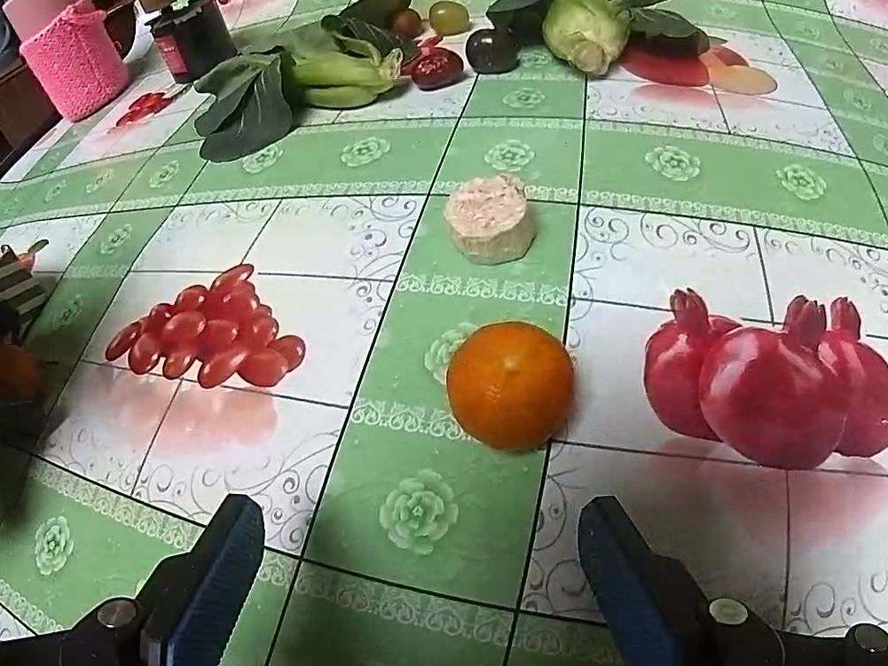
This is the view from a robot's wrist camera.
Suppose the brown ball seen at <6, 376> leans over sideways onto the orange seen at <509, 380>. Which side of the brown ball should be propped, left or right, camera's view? Right
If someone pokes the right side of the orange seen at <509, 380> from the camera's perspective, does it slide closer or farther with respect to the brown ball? Closer
